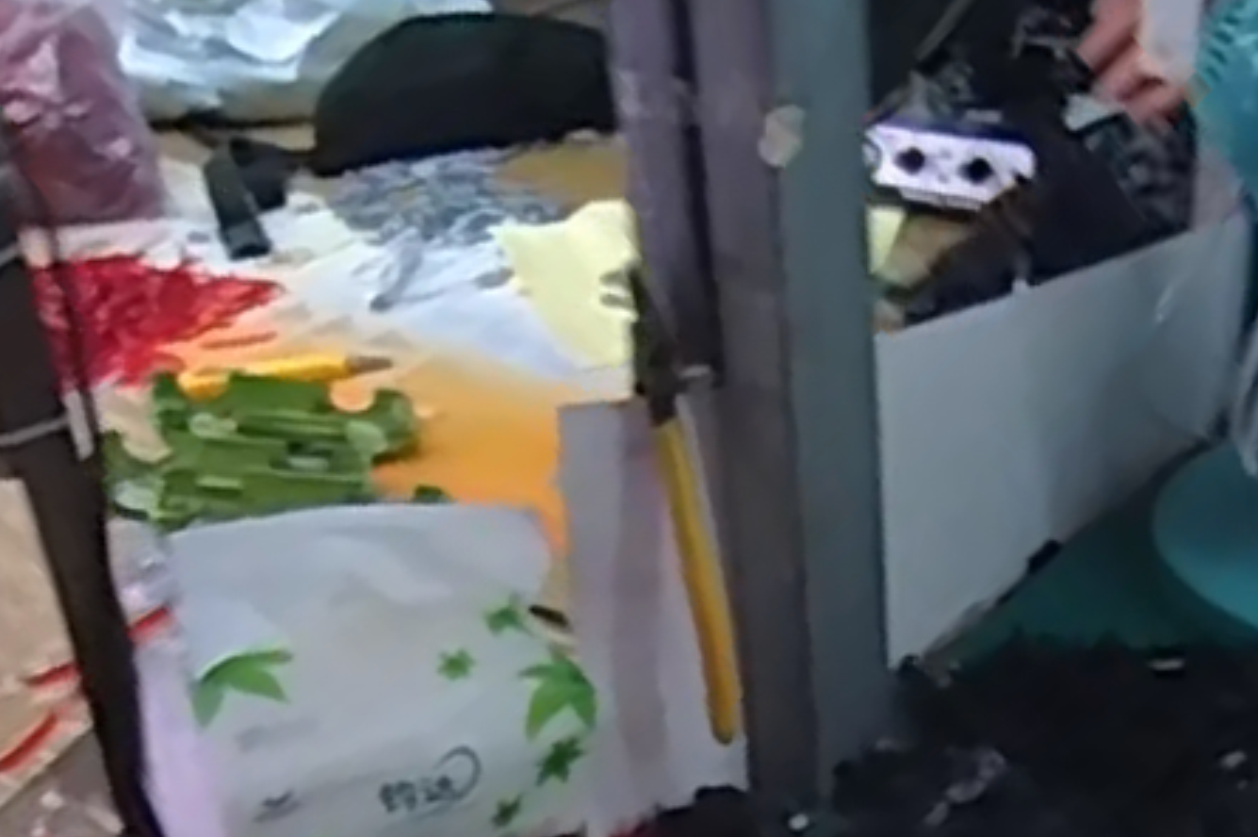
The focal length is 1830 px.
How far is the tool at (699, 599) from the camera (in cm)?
59.6
